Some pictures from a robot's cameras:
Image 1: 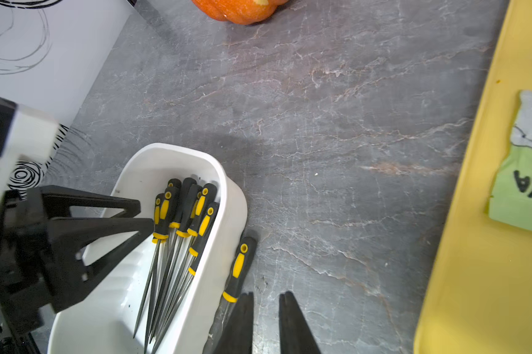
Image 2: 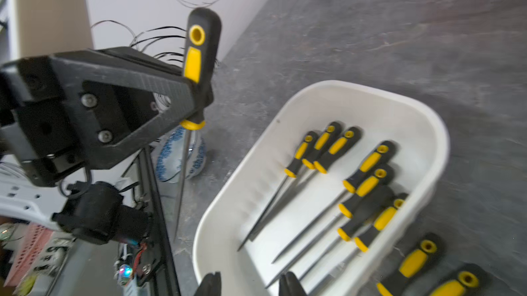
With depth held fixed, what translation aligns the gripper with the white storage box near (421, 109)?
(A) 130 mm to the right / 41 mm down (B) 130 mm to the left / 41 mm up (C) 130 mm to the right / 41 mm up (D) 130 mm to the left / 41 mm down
C
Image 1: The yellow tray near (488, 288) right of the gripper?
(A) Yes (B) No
A
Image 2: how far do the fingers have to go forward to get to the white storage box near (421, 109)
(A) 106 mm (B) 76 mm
A
